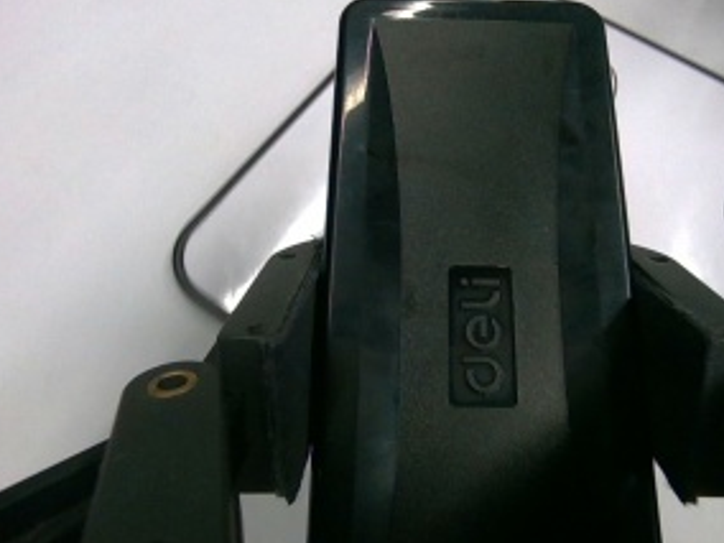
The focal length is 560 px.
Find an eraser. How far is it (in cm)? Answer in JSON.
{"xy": [470, 296], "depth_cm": 7.8}
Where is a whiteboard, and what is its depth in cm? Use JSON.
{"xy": [669, 182], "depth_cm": 22.1}
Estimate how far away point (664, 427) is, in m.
0.072
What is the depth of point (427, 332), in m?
0.076
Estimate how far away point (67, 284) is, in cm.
17.7
